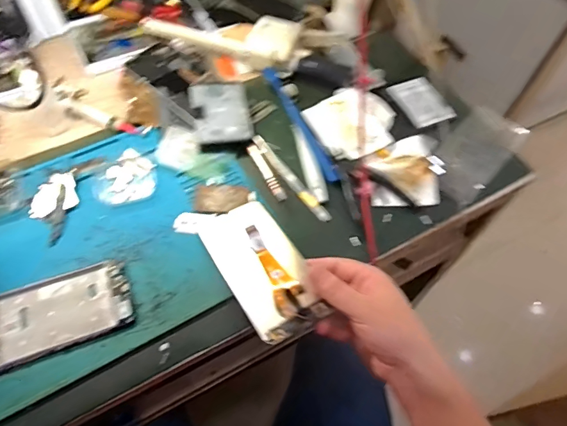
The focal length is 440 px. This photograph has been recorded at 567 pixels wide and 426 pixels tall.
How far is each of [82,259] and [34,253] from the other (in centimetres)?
4.6

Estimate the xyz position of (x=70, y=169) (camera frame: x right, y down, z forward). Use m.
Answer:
(-0.240, -0.049, 0.494)

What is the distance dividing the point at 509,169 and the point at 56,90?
1.897ft

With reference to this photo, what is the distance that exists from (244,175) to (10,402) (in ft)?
1.010

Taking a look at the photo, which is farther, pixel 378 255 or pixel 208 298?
pixel 378 255

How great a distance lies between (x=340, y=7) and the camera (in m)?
0.622

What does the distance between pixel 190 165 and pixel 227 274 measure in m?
0.149

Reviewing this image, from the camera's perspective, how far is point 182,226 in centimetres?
46.8

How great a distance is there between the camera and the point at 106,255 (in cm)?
44.7

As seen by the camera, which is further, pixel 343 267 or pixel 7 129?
pixel 7 129

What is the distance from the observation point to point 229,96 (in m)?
0.542

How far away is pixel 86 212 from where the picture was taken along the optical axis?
1.540 feet

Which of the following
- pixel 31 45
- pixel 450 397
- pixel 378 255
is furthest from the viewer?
pixel 31 45

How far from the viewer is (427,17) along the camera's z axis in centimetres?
131.4

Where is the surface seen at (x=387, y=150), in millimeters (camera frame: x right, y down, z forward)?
(127, -76, 531)

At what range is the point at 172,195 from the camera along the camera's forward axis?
0.490 meters

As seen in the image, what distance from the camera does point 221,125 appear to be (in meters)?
0.518

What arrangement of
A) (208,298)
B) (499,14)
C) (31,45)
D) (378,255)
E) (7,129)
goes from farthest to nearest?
1. (499,14)
2. (31,45)
3. (7,129)
4. (378,255)
5. (208,298)

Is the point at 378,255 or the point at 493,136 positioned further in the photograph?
the point at 493,136

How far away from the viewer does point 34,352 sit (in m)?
0.392

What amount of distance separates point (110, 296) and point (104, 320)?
0.076 feet

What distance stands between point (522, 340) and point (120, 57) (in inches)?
54.65

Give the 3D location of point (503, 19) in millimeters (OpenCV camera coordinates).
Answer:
(580, -510, 1142)
